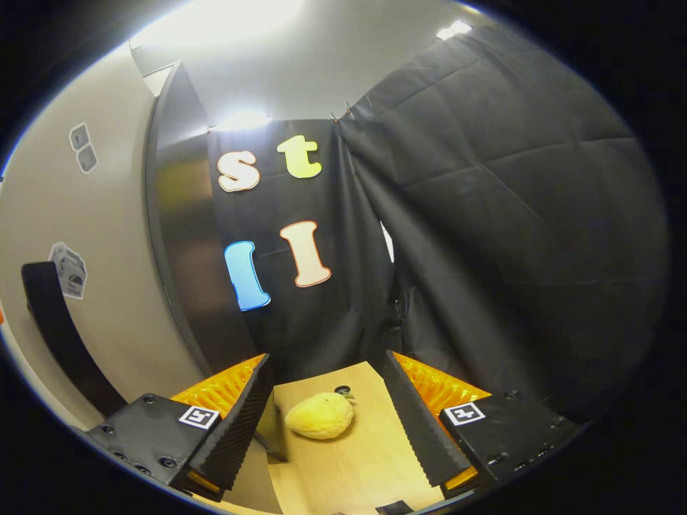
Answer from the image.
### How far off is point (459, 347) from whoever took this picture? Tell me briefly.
In camera coordinates, point (459, 347) has a depth of 66.2 cm.

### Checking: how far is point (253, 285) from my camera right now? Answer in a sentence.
In this image, the depth of point (253, 285) is roughly 84.0 cm.

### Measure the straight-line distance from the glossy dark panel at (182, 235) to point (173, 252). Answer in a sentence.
The direct distance between the glossy dark panel at (182, 235) and point (173, 252) works out to 5.4 cm.

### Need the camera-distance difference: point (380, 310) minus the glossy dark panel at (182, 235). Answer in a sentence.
Compared with the glossy dark panel at (182, 235), point (380, 310) is farther from the lens by 69.6 cm.

